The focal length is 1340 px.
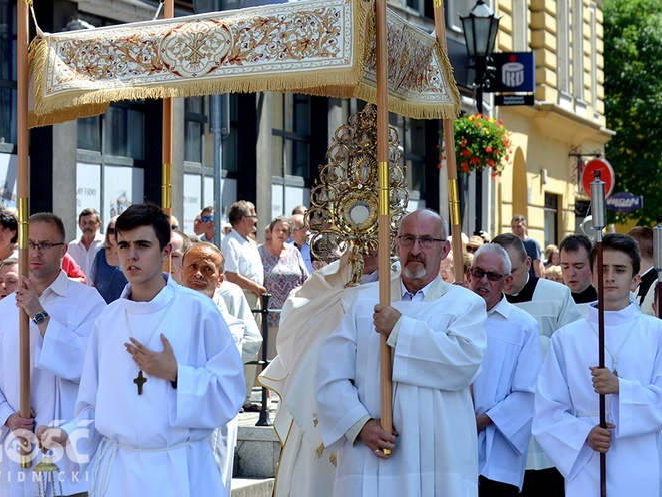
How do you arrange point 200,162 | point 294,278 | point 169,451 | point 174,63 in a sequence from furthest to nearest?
1. point 200,162
2. point 294,278
3. point 174,63
4. point 169,451

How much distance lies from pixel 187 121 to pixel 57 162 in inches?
114

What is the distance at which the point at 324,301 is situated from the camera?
751 cm

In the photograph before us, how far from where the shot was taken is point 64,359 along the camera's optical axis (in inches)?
256

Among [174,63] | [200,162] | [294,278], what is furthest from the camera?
[200,162]

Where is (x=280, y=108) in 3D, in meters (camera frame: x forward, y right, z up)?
(19.68, -0.74, 2.06)

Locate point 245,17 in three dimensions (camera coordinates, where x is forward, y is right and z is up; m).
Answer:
(6.56, -0.42, 1.13)

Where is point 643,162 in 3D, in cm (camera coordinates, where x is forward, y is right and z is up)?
(4281, 999, 274)

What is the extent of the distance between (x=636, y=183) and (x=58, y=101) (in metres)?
37.8

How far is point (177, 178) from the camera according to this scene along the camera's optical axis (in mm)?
16436

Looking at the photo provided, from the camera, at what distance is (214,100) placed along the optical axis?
10.8 meters

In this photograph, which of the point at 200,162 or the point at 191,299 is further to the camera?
the point at 200,162

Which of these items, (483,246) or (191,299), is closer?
(191,299)

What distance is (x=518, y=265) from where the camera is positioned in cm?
829

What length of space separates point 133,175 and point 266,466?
6.63 m

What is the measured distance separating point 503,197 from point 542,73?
3547 mm

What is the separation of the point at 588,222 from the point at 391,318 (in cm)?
345

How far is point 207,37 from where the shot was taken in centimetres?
662

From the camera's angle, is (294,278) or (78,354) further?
(294,278)

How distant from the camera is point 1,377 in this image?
6746 mm

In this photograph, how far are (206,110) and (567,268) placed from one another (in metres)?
9.09

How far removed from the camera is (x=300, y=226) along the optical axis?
46.4ft

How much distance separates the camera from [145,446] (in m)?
5.62
